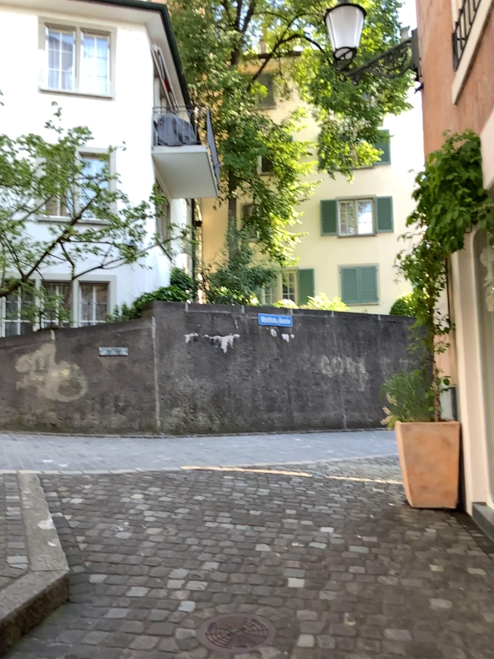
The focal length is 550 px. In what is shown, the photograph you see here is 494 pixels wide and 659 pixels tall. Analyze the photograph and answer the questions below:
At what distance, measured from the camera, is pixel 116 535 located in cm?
314

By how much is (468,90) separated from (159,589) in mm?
3204

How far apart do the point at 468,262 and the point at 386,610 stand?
2389 mm

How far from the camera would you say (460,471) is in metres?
4.02

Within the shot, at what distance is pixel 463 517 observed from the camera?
12.3 ft

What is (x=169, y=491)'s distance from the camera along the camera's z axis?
4.02 meters

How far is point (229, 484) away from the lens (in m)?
4.32

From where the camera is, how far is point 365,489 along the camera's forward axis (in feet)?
14.4

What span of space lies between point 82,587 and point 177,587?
0.44 m

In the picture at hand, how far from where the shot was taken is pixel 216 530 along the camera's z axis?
3.23 m

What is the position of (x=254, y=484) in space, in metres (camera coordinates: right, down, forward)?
(0.05, 1.24, 4.36)

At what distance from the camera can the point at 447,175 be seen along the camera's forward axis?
325 cm

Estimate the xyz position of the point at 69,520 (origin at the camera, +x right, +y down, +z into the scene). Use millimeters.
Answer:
(-1104, 1188, 3383)

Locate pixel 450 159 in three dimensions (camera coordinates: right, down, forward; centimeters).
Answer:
(120, -99, 324)

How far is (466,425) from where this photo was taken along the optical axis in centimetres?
384

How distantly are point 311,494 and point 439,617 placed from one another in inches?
76.6

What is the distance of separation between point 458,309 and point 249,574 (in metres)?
2.38
